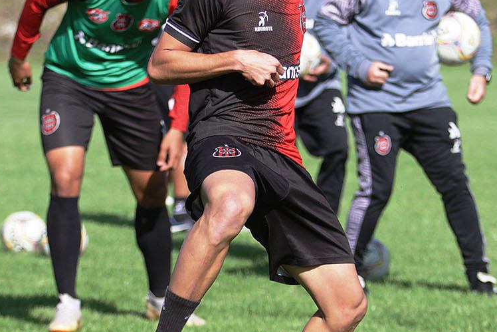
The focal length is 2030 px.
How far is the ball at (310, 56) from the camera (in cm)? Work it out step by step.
Edge pixels: (309, 32), (302, 76)
Physical span ≈ 34.7 cm
Span in pixels = √((309 - 302)² + (76 - 32)²) = 45 px
Depth = focal length × physical span / span in pixels = 2030 × 34.7 / 45 = 1565.4 cm
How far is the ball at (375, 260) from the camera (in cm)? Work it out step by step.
Edge pixels: (377, 238), (372, 282)
Physical span ≈ 33.5 cm
Span in pixels = √((377 - 372)² + (282 - 238)²) = 44 px
Depth = focal length × physical span / span in pixels = 2030 × 33.5 / 44 = 1545.6 cm
